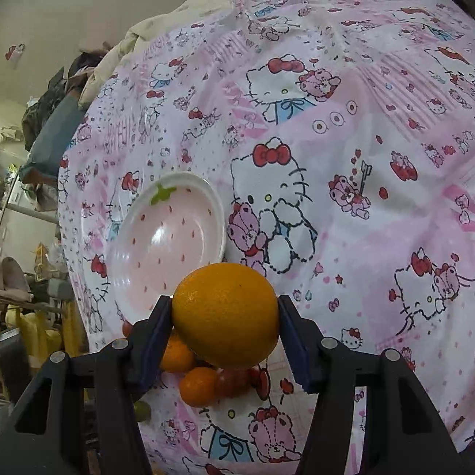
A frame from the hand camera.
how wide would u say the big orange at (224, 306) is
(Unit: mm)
It's about 51 millimeters across.
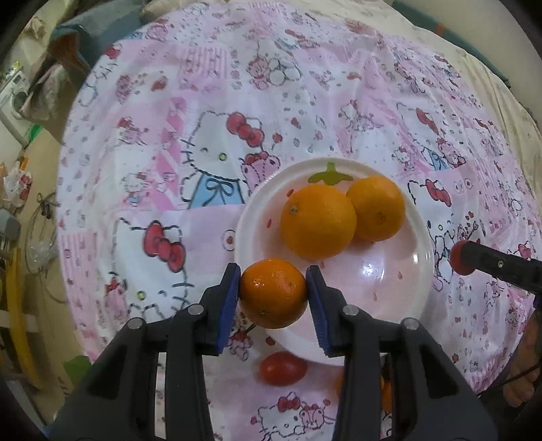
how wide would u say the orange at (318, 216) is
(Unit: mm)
It's about 62 millimeters across.
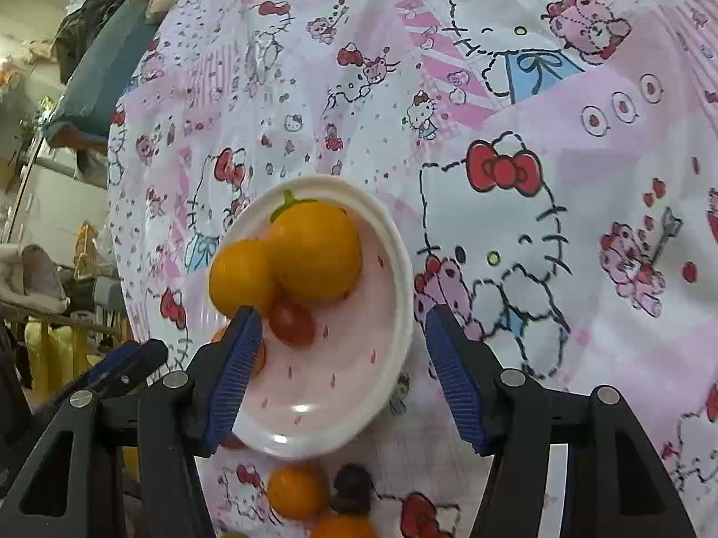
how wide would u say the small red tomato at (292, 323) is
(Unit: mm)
It's about 34 millimeters across.
